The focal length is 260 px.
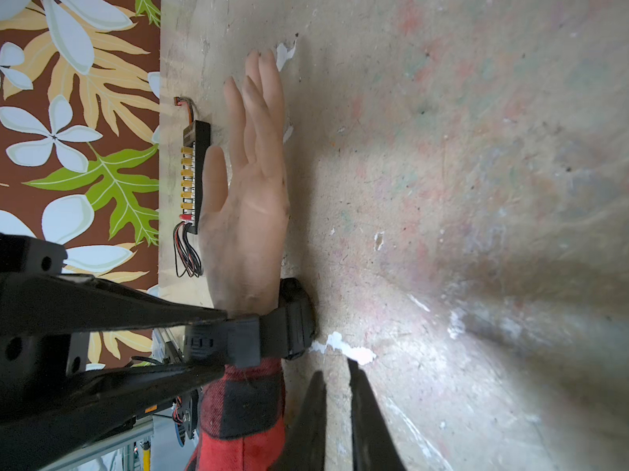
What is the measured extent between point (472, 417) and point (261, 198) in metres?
0.147

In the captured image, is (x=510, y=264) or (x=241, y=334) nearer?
(x=510, y=264)

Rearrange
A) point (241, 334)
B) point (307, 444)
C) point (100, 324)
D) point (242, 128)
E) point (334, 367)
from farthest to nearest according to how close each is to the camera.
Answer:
point (242, 128) → point (334, 367) → point (241, 334) → point (100, 324) → point (307, 444)

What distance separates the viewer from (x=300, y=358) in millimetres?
206

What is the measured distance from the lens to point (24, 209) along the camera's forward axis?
584 millimetres

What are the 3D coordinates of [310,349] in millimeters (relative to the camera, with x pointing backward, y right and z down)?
(-195, -2, 78)

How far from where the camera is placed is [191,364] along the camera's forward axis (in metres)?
0.151

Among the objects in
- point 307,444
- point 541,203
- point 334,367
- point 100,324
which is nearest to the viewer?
point 307,444

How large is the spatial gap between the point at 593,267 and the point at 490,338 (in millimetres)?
41

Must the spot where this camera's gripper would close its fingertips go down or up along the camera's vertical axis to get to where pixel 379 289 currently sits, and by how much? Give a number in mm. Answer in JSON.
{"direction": "up", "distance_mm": 23}

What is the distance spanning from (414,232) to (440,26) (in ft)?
0.286

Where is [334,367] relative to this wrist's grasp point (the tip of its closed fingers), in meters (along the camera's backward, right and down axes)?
(-0.080, 0.006, 0.031)

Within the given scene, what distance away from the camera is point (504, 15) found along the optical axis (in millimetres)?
94

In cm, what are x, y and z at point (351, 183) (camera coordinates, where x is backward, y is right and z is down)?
(-15.9, 2.3, -3.0)

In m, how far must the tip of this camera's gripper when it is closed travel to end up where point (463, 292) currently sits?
0.063

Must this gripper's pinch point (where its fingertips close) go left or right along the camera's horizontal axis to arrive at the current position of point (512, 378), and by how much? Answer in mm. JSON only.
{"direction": "right", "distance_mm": 66}

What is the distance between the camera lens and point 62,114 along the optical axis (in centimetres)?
60.2

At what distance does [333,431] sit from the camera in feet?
0.579

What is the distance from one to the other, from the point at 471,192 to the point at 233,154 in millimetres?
157

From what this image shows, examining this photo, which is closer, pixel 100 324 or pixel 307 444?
pixel 307 444

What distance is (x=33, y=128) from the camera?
22.83 inches

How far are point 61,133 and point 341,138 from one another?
2.353 feet

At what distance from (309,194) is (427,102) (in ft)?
0.318

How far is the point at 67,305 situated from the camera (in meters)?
0.114

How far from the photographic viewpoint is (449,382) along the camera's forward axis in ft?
0.372

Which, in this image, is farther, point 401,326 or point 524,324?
point 401,326

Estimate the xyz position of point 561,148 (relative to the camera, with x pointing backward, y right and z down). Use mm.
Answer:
(-82, 83, -27)
